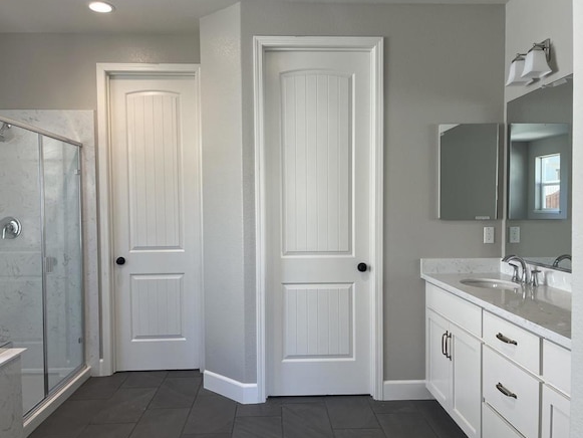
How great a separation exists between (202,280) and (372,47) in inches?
83.6

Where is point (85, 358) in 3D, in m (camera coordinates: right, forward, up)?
(-1.62, 3.15, -1.09)

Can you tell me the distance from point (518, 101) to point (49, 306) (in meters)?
3.39

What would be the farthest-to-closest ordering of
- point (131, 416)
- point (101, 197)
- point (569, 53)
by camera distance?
point (101, 197) > point (131, 416) > point (569, 53)

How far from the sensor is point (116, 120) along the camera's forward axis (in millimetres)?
3199

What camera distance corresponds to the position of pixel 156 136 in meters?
3.20

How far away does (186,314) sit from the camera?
129 inches

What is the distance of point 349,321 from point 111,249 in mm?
1921

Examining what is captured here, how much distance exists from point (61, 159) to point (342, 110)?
2034 millimetres

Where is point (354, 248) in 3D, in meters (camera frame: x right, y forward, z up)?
(0.44, 2.79, -0.20)

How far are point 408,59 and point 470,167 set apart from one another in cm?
83

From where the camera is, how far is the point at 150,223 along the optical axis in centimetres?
322

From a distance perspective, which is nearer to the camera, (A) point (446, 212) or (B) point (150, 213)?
(A) point (446, 212)

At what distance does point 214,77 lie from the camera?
2.77 metres

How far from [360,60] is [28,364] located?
9.55 ft

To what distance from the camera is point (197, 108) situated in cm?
321

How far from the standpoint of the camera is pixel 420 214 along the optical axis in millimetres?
2762

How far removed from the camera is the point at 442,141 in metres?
2.72

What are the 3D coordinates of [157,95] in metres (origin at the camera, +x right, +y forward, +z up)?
(-1.07, 3.21, 0.97)

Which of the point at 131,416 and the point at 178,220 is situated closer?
the point at 131,416

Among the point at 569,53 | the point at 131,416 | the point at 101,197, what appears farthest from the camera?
the point at 101,197

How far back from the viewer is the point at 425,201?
9.06 ft
